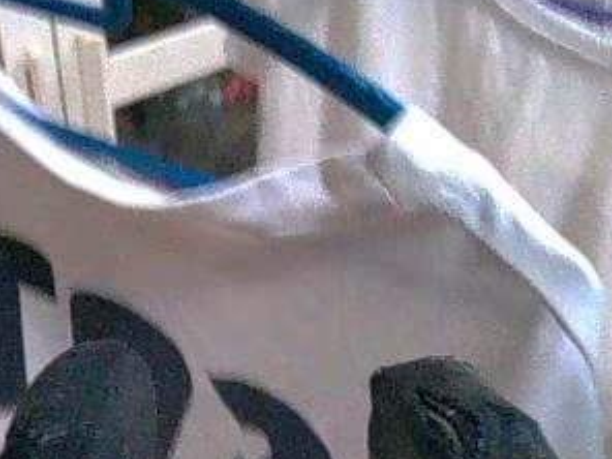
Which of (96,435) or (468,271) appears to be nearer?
(96,435)

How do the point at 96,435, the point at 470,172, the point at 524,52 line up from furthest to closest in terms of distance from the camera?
the point at 524,52, the point at 470,172, the point at 96,435

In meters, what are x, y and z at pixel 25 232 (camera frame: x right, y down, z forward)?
(-0.099, 0.001, 0.291)

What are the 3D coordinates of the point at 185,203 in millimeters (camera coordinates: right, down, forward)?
(-35, -7, 240)

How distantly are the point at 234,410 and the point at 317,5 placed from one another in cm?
30.4

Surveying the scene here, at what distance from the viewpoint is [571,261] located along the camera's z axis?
207 mm

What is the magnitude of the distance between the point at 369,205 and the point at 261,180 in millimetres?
29

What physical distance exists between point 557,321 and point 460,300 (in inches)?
0.92

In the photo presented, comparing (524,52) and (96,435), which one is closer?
(96,435)

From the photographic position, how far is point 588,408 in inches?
8.60

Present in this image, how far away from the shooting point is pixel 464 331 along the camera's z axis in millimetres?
223

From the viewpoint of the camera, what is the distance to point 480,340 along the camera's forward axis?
221 mm

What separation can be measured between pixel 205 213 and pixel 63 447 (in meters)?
0.17

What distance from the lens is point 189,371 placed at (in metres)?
0.28

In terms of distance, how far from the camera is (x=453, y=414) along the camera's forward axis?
8.0 cm

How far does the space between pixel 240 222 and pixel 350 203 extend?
33 millimetres

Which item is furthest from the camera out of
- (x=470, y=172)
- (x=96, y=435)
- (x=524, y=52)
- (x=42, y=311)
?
(x=524, y=52)

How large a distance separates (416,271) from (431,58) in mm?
292

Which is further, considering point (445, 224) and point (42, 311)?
point (42, 311)

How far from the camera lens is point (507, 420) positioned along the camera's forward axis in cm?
7.8

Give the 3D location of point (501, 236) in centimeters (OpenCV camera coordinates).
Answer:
(4.5, 0.2, 20.6)

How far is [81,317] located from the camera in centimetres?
29.7

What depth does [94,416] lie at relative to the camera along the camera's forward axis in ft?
0.25
